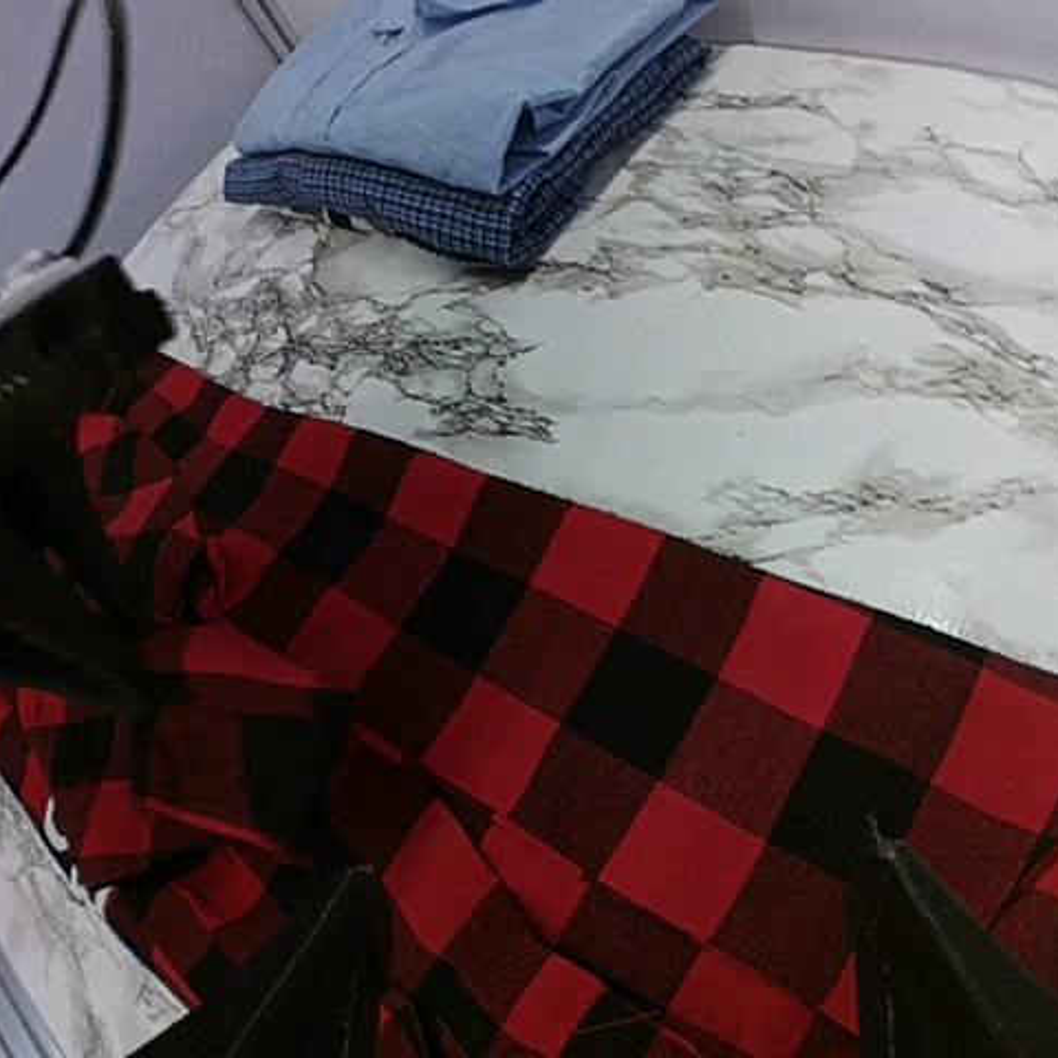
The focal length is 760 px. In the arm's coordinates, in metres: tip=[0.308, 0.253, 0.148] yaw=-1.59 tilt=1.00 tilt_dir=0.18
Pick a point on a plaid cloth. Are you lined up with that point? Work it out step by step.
Plaid cloth: at (624, 743)
Spot straight below the gripper: (734, 908)
Error right in the image: about -0.033 m
Error up in the image: about 0.054 m
Image right, in the arm's axes = (cos(yaw), sin(yaw)) = (cos(-1.59), sin(-1.59)) = (-0.019, -1.000)
Image up, in the arm's axes = (-sin(yaw), cos(yaw)) = (1.000, -0.019)
Move = error right * image right + error up * image up = -0.033 * (-0.019, -1.000) + 0.054 * (1.000, -0.019) = (0.055, 0.032) m
New position = tip + move = (0.308, 0.253) + (0.055, 0.032) = (0.363, 0.285) m
Length of the move = sqrt(0.055^2 + 0.032^2) = 0.064 m
Lined up (within 0.02 m)? 0.064 >= 0.02, so no
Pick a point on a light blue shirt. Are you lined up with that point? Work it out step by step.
Light blue shirt: at (459, 93)
Spot straight below the gripper: (734, 908)
Error right in the image: about -0.086 m
Error up in the image: about 0.349 m
Image right, in the arm's axes = (cos(yaw), sin(yaw)) = (cos(-1.59), sin(-1.59)) = (-0.019, -1.000)
Image up, in the arm's axes = (-sin(yaw), cos(yaw)) = (1.000, -0.019)
Move = error right * image right + error up * image up = -0.086 * (-0.019, -1.000) + 0.349 * (1.000, -0.019) = (0.351, 0.079) m
New position = tip + move = (0.308, 0.253) + (0.351, 0.079) = (0.659, 0.332) m
Length of the move = sqrt(0.351^2 + 0.079^2) = 0.360 m
Lined up (within 0.02 m)? 0.360 >= 0.02, so no
